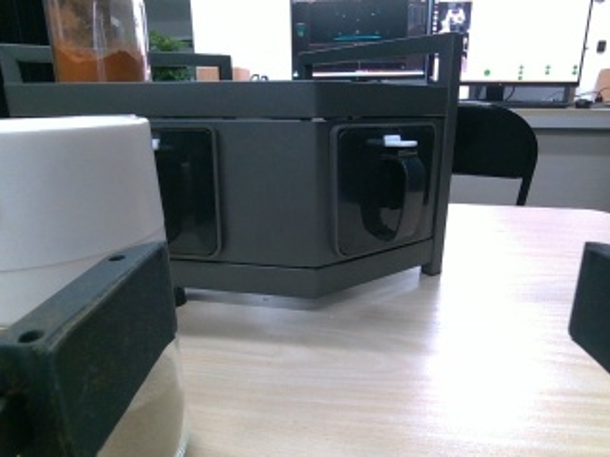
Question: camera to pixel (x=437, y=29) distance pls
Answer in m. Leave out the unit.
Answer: 1.72

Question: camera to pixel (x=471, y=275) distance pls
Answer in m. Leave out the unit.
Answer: 0.27

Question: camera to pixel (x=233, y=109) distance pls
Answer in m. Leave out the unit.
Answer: 0.20

